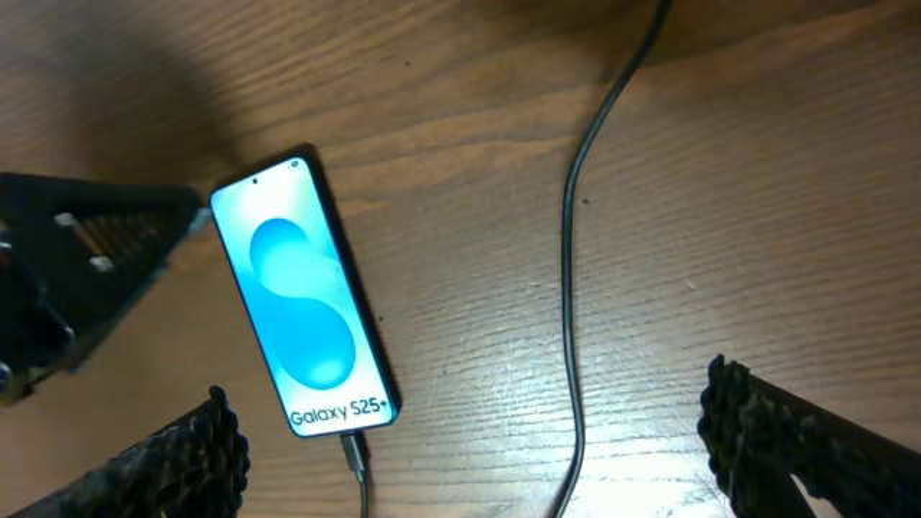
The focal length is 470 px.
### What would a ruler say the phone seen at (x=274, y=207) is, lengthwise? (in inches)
Approximately 6.2 inches.

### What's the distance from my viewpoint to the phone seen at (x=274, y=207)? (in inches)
I'd say 10.2 inches.

